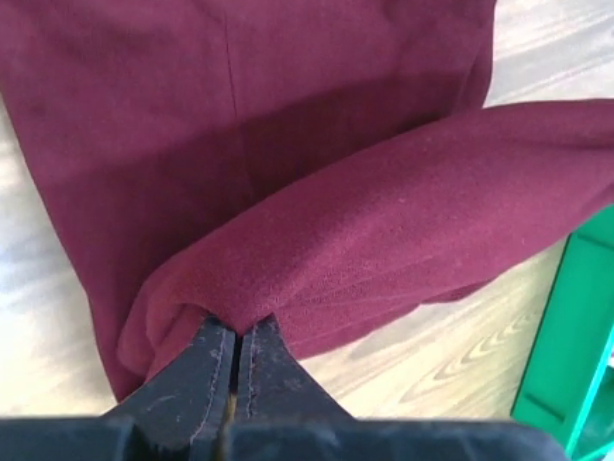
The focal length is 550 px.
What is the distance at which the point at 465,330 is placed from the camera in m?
0.420

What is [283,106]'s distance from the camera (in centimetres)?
25.4

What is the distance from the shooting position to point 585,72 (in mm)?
395

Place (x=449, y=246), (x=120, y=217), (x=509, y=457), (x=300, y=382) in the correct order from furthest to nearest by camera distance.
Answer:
1. (x=120, y=217)
2. (x=449, y=246)
3. (x=300, y=382)
4. (x=509, y=457)

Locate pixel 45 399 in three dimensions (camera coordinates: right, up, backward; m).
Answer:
(-0.117, -0.076, -0.236)

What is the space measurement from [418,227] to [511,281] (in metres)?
0.298

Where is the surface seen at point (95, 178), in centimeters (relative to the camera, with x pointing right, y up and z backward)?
(-8.3, 2.0, -21.2)

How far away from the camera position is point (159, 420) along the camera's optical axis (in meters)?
0.071

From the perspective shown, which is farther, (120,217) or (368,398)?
(368,398)

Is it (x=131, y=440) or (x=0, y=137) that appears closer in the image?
(x=131, y=440)

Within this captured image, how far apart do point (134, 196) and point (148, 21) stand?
0.068 m

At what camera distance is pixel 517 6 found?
0.332 m

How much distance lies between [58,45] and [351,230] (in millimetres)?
126

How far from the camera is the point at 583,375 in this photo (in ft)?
1.461

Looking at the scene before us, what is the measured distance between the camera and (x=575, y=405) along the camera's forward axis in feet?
1.480

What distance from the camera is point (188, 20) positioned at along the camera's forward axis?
216 mm

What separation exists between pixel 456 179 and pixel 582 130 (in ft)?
0.237

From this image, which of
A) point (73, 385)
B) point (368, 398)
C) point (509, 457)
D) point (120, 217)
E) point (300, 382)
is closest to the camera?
point (509, 457)

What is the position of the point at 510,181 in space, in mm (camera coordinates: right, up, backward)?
(67, 16, -188)

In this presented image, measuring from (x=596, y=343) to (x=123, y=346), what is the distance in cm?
37.0

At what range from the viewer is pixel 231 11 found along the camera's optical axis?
0.226 m

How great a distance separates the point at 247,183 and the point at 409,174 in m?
0.101

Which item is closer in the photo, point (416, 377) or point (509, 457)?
point (509, 457)
